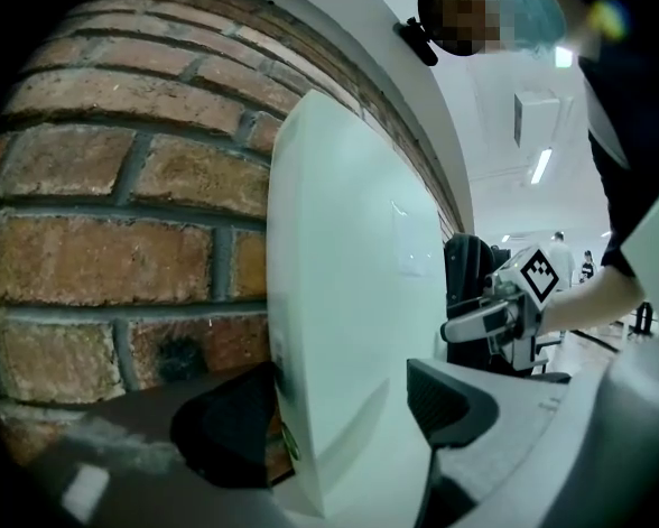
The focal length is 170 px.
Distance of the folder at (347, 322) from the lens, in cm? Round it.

9 cm, roughly.

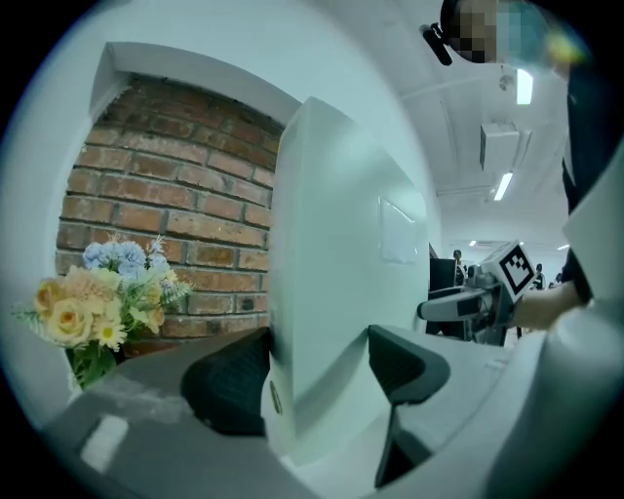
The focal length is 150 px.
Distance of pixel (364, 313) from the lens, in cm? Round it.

8 cm, roughly.

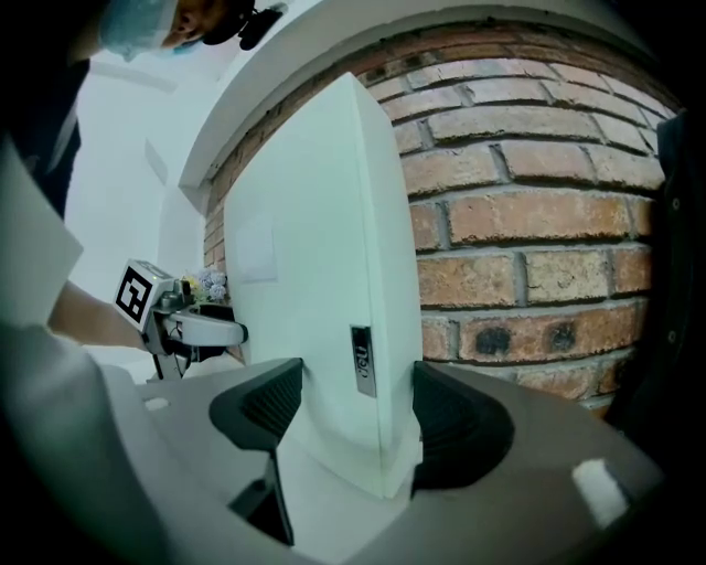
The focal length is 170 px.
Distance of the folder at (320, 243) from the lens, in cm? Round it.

8 cm, roughly.

